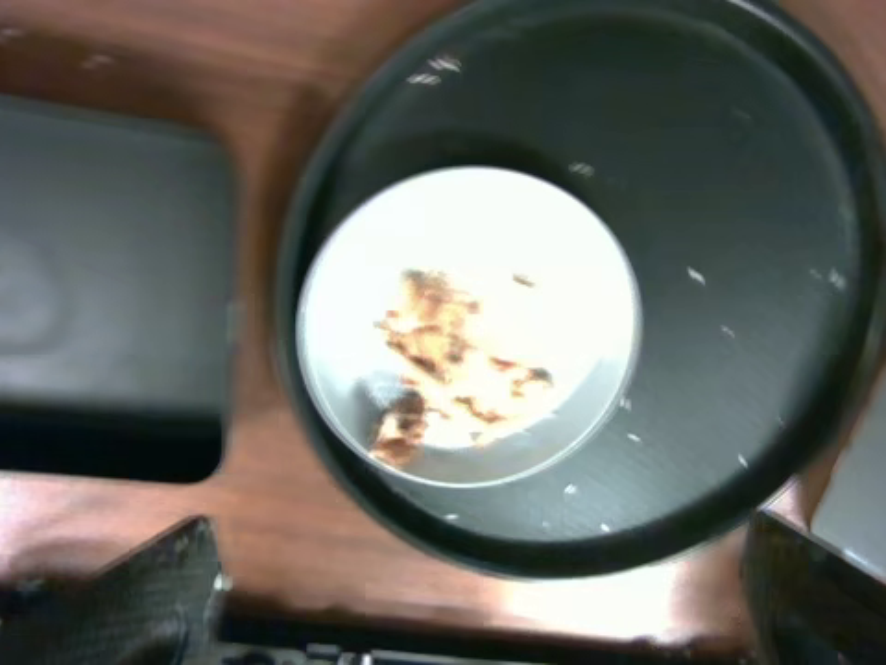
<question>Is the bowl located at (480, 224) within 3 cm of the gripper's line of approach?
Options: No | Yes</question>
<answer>Yes</answer>
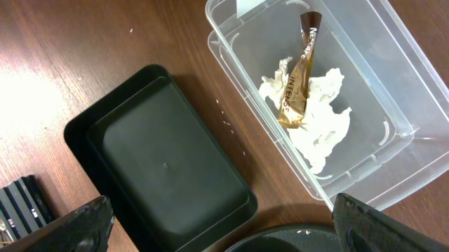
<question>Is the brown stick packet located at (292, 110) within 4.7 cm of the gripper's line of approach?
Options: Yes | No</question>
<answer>No</answer>
